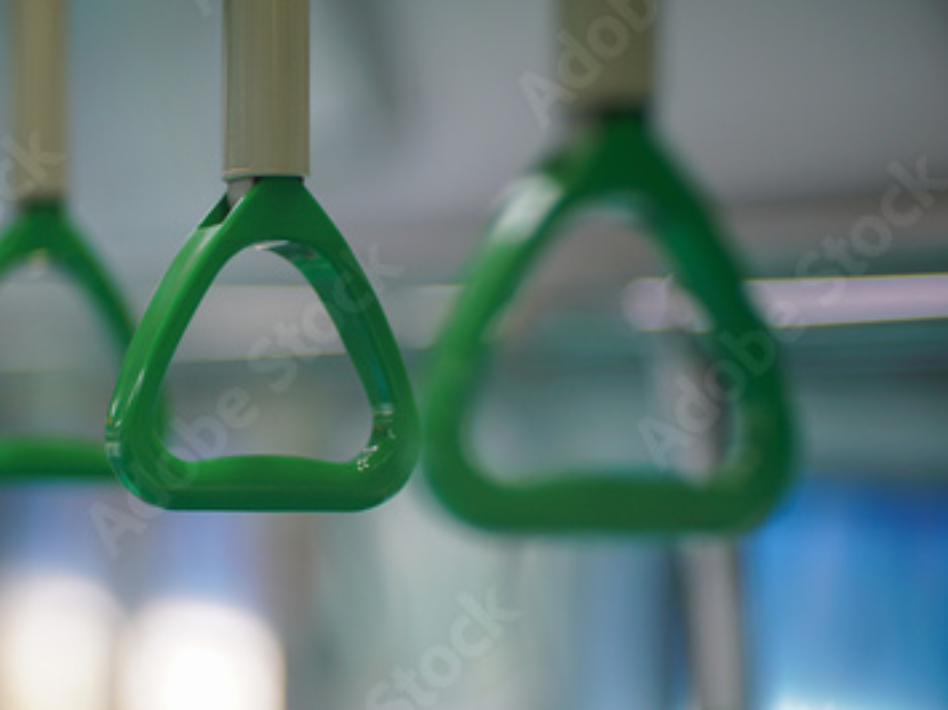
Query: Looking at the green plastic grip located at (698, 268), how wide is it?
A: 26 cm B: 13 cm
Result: B: 13 cm
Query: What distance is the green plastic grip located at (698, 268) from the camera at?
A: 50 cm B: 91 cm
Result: B: 91 cm
